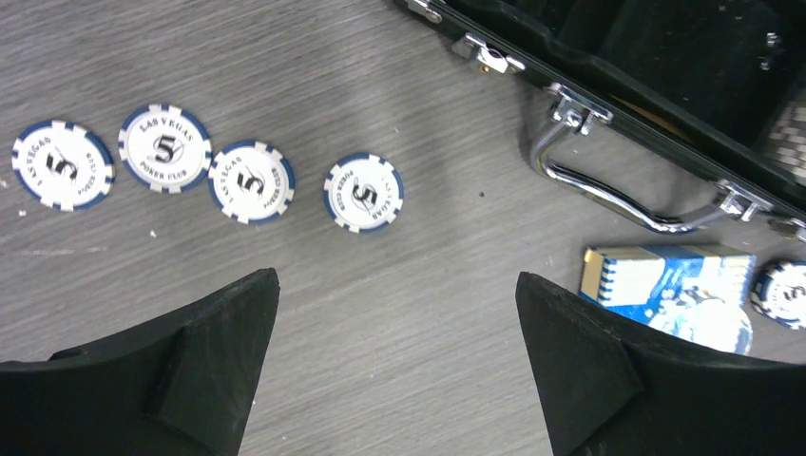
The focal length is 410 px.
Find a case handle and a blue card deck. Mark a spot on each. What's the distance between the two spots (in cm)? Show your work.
Case handle: pixel (618, 195), depth ≈ 21.9 cm
Blue card deck: pixel (671, 291), depth ≈ 22.6 cm
Offset in the image plane ≈ 6.2 cm
Depth offset = 22.6 - 21.9 = 0.7 cm
Distance = sqrt(offset in the image plane^2 + depth offset^2) = sqrt(6.2^2 + 0.7^2) = 6.2 cm
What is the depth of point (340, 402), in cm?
24.0
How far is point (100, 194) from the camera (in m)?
0.188
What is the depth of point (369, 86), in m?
0.196
